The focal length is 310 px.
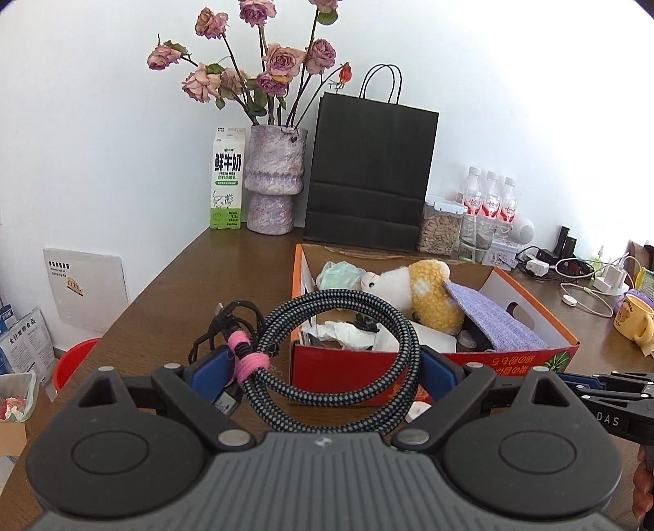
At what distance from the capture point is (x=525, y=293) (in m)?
0.37

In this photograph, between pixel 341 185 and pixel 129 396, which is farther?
pixel 341 185

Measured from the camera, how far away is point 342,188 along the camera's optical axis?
24.67 inches

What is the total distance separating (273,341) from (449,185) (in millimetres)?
731

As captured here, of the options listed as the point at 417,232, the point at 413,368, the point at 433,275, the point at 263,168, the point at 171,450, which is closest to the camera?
the point at 171,450

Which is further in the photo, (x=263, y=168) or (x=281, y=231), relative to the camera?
(x=281, y=231)

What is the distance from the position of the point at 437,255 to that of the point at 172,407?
0.70 metres

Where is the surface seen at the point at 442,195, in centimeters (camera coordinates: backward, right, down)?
(-74.0, 30.7, -20.3)

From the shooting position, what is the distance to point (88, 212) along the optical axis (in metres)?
0.73

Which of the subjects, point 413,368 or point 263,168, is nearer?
point 413,368

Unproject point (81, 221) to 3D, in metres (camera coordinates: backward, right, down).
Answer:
(-0.744, -0.782, -0.168)

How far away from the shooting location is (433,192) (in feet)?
2.42

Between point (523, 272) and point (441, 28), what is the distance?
2.206ft

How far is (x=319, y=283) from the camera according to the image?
39.7 centimetres

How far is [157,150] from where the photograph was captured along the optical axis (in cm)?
67.6

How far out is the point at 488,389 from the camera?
3.19 inches

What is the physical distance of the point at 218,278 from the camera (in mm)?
455

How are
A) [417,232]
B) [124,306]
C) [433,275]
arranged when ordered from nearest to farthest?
[433,275], [417,232], [124,306]

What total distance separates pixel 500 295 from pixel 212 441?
0.48m

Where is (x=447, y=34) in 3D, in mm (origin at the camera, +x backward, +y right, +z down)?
(-555, 316, -614)

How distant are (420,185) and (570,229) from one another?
2.087 ft

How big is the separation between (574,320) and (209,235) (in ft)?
2.61

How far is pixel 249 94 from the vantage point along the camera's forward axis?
0.53 m
